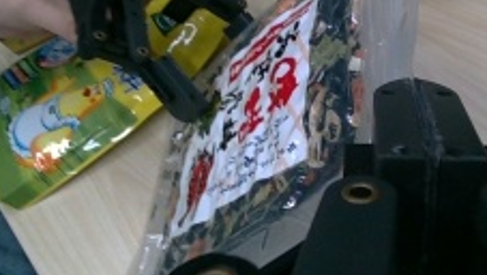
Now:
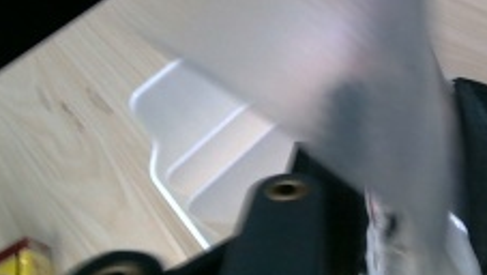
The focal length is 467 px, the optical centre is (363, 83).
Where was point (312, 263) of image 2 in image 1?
on the gripper
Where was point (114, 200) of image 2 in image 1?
out of view
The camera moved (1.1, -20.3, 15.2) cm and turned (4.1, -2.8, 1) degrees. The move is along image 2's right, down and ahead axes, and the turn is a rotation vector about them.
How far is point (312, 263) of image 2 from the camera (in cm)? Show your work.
Match in image 1: it moves with the camera, so can't triangulate
Depth ~ 5.7 cm
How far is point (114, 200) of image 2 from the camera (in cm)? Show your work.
Match in image 1: out of view, so can't triangulate
Depth ~ 34.3 cm
